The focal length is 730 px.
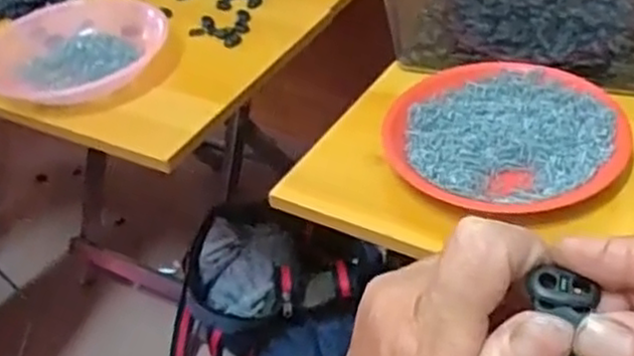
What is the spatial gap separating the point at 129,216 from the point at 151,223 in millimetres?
44

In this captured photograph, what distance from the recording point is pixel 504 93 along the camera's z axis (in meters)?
0.65

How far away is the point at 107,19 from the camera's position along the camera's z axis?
0.85 meters

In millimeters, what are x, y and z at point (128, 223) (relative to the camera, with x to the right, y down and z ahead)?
(-325, 79, 1277)

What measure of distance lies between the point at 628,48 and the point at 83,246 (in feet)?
3.05

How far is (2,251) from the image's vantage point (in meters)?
1.40

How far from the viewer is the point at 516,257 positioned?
8.71 inches

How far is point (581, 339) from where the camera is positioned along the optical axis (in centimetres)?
21.2

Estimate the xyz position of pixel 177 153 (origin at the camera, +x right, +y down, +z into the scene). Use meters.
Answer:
(-0.128, -0.023, 0.680)

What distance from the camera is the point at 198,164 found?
51.33 inches

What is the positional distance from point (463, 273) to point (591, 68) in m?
0.49

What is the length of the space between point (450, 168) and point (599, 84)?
17.0 centimetres

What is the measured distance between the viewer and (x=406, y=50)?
718mm

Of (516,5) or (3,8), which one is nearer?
(516,5)

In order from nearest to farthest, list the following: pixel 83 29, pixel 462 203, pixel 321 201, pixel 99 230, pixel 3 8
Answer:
pixel 462 203
pixel 321 201
pixel 83 29
pixel 3 8
pixel 99 230

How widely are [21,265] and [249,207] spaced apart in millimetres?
584

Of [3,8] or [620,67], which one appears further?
[3,8]

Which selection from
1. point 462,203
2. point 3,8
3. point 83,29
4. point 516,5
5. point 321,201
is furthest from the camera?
point 3,8

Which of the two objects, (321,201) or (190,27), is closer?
(321,201)

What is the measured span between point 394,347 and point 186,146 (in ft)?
1.61

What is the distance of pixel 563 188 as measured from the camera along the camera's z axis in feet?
1.82

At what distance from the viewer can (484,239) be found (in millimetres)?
217

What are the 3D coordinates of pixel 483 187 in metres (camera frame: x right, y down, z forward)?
(0.132, 0.008, 0.575)
